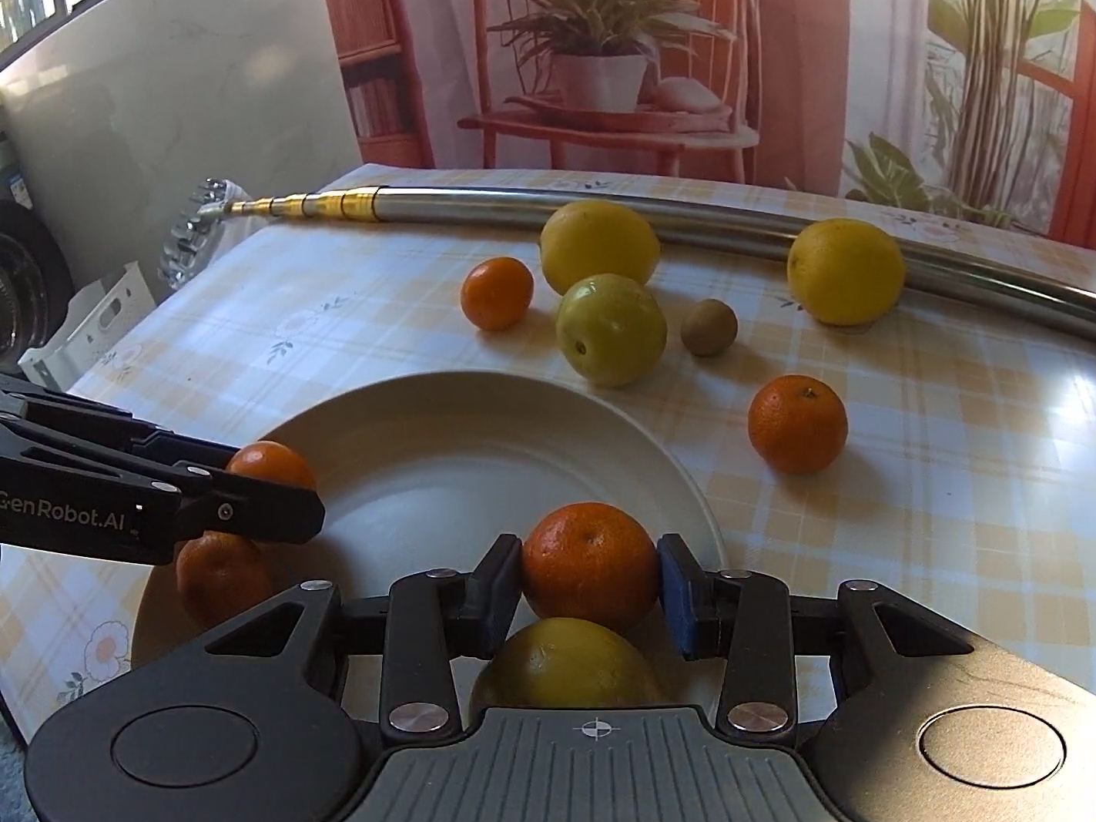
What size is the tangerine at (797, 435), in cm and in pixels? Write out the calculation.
True size ~ 3.6 cm
Opposite edges: (797, 374), (797, 473)
Size in pixels = 473 - 374 = 99 px
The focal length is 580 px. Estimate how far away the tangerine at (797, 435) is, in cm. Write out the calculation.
Depth = focal length * true size / size in pixels = 580 * 3.6 / 99 = 21.1 cm
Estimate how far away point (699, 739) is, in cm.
5.4
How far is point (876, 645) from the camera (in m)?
0.068
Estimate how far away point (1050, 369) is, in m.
0.233
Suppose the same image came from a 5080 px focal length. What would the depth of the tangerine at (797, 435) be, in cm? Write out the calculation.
Depth = focal length * true size / size in pixels = 5080 * 3.6 / 99 = 184.7 cm
